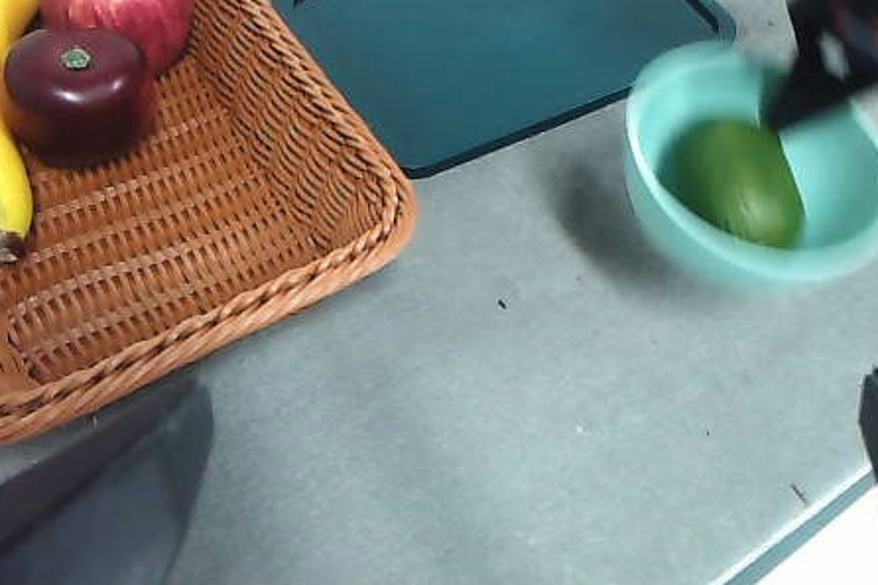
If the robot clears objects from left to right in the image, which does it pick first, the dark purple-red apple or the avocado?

the dark purple-red apple

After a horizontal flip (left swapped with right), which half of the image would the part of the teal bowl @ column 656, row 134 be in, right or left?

left

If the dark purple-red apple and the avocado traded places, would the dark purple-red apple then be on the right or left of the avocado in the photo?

right

